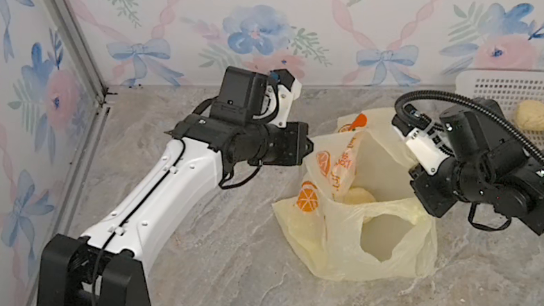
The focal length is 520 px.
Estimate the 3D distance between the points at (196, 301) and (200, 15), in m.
0.595
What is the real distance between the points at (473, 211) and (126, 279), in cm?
44.2
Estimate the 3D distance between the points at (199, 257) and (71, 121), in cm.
46.8
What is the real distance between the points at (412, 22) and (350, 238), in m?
0.567
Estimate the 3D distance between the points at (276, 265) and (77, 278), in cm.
48.7
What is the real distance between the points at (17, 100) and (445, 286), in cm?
85.2
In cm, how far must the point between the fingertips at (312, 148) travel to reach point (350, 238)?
17.2
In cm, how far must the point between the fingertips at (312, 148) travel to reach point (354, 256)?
19.5
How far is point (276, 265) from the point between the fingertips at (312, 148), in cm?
24.4
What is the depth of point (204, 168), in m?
0.589
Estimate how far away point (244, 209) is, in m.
1.035
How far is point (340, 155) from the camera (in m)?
0.921
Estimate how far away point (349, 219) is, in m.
0.779
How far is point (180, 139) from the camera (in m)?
0.608
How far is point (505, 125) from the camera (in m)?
0.519
